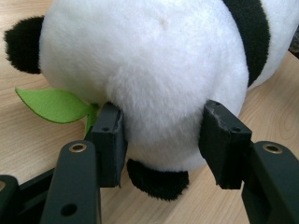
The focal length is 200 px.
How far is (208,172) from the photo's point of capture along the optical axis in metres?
0.18

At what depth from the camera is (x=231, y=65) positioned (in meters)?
0.10

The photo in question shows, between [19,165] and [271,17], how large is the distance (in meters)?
0.19

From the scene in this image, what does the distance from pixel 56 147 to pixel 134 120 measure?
0.287 ft

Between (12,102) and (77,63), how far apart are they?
0.10m

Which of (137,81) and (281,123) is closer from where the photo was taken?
(137,81)

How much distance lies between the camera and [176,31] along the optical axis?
0.275ft

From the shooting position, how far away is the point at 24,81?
16.0cm

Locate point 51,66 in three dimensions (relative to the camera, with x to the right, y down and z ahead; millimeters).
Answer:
(-45, -21, 92)

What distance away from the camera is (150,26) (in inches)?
3.18

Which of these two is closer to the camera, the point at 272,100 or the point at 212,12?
the point at 212,12

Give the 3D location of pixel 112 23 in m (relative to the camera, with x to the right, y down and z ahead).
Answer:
(-0.015, -0.035, 0.079)

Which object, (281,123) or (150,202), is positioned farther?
(281,123)

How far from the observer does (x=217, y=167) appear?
80mm

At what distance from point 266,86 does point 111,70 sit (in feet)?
1.01

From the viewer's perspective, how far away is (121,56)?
7.9 centimetres

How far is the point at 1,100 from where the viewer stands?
14.4cm
